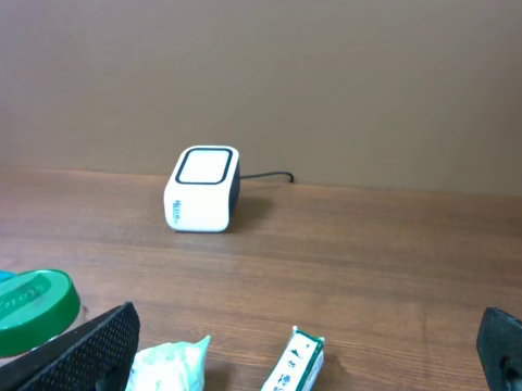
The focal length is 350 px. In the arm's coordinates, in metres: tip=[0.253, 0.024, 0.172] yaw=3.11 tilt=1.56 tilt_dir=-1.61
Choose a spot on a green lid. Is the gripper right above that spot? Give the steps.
Green lid: at (23, 311)
Going straight down, the gripper lands: below the picture
Error right in the picture: about -0.196 m
Error up in the picture: about 0.111 m
Picture right, in the arm's axes = (cos(yaw), sin(yaw)) = (cos(3.11), sin(3.11)) = (-1.000, 0.032)
Picture up, in the arm's axes = (-sin(yaw), cos(yaw)) = (-0.032, -1.000)
Move = error right * picture right + error up * picture up = -0.196 * (-1.000, 0.032) + 0.111 * (-0.032, -1.000) = (0.192, -0.117) m
Target = tip + move = (0.253, 0.024) + (0.192, -0.117) = (0.445, -0.093) m
Distance to move = sqrt(0.192^2 + (-0.117)^2) = 0.225 m
Lined up (within 0.02 m)? 0.225 >= 0.02, so no
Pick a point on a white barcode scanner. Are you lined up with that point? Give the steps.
White barcode scanner: at (201, 190)
Going straight down, the gripper lands: below the picture
Error right in the picture: about -0.145 m
Error up in the picture: about 0.363 m
Picture right, in the arm's axes = (cos(yaw), sin(yaw)) = (cos(3.11), sin(3.11)) = (-1.000, 0.032)
Picture up, in the arm's axes = (-sin(yaw), cos(yaw)) = (-0.032, -1.000)
Move = error right * picture right + error up * picture up = -0.145 * (-1.000, 0.032) + 0.363 * (-0.032, -1.000) = (0.133, -0.368) m
Target = tip + move = (0.253, 0.024) + (0.133, -0.368) = (0.386, -0.344) m
Distance to move = sqrt(0.133^2 + (-0.368)^2) = 0.391 m
Lined up (within 0.02 m)? 0.391 >= 0.02, so no
